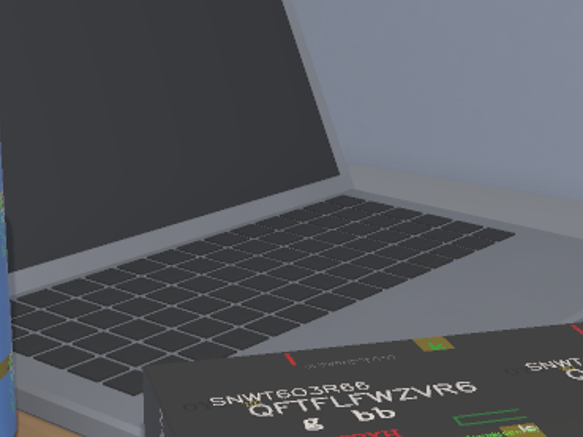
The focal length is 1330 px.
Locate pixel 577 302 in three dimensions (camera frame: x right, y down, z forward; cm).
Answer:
(12.5, 3.6, 57.2)

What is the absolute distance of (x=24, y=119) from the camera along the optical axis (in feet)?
1.979

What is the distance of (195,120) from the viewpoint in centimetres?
67.8

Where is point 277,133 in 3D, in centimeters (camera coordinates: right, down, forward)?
(-0.8, -4.6, 71.9)

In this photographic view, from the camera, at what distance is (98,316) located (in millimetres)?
550

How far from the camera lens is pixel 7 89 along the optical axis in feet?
1.971

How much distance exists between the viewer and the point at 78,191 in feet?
2.016

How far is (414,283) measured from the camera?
0.595 meters

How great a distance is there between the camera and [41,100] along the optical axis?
0.613 metres

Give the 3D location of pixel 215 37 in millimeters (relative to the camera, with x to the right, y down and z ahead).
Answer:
(-40, -95, 703)

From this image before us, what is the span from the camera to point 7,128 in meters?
0.595

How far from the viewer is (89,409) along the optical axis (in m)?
0.465
